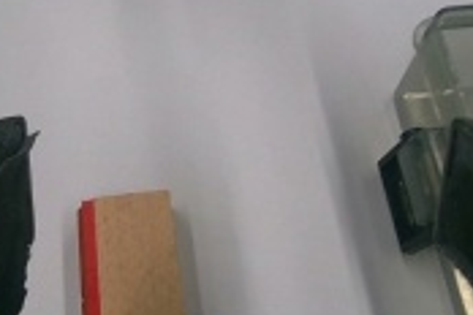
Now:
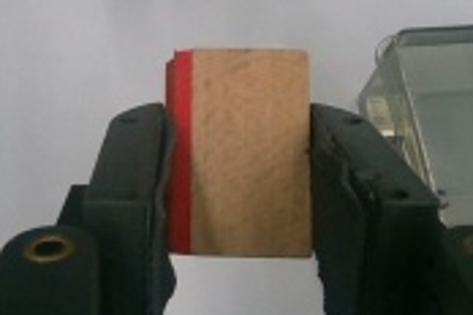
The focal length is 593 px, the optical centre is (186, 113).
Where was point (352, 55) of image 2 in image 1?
[383, 50]
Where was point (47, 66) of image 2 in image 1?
[50, 72]
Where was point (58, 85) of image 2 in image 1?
[62, 92]
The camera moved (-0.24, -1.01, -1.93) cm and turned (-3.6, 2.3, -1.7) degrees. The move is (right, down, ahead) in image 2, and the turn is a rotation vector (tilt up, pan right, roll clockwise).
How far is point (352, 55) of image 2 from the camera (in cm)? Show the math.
In image 1: (383, 50)
Lens distortion: small
With the camera's turn undone = (383, 50) rotated by (3.6, -2.3, 1.7) degrees = (361, 19)
Parallax in y = 19 - 55 = -36 px
Pixels from centre = 19 - 113 = -94 px
Depth = (focal length · move down - pixels from centre · move ahead) / parallax = (593 · (-1.01) - (-94) · (-1.93)) / (-36) = (-598.93 - 181.42) / (-36) = -780.35 / (-36) = 21.7 cm
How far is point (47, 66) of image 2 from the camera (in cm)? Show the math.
In image 1: (50, 72)
Lens distortion: small
With the camera's turn undone = (50, 72) rotated by (3.6, -2.3, 1.7) degrees = (26, 29)
Parallax in y = 29 - 66 = -37 px
Pixels from centre = 29 - 113 = -84 px
Depth = (focal length · move down - pixels from centre · move ahead) / parallax = (593 · (-1.01) - (-84) · (-1.93)) / (-37) = (-598.93 - 162.12) / (-37) = -761.05 / (-37) = 20.6 cm
